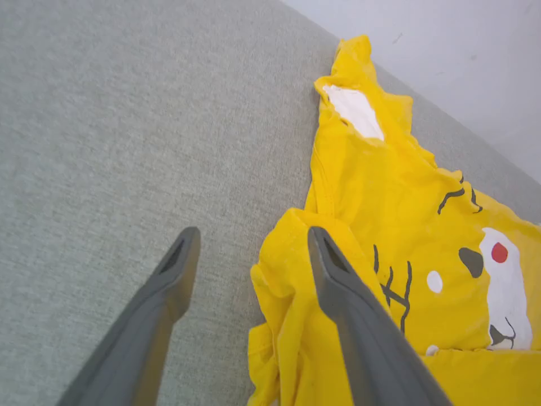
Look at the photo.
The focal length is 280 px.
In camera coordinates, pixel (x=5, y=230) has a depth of 12.4 centimeters.
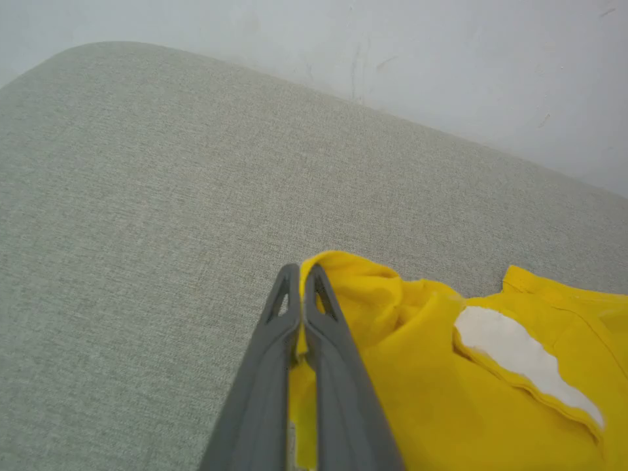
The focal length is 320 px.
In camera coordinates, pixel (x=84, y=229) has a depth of 17.7 centimeters.
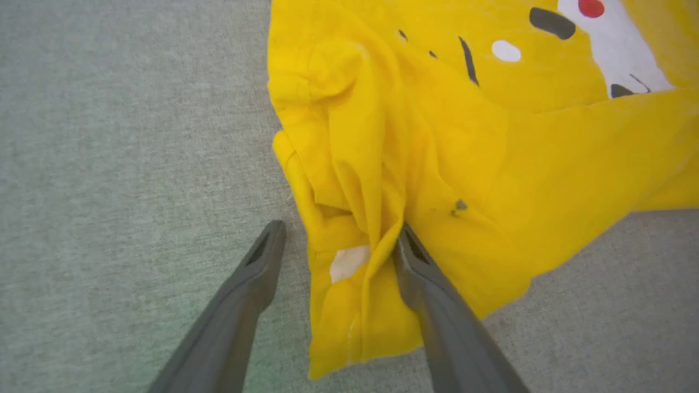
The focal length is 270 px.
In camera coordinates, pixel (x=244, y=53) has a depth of 13.1 centimeters.
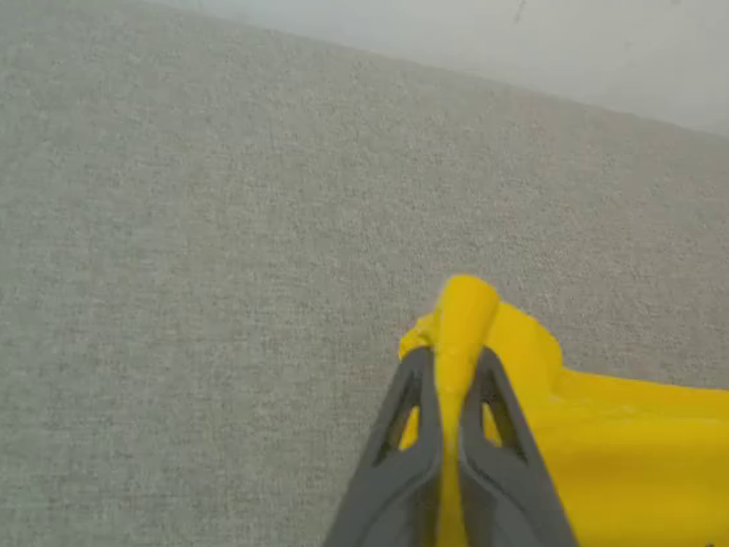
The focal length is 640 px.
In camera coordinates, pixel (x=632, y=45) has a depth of 52.8 centimeters.
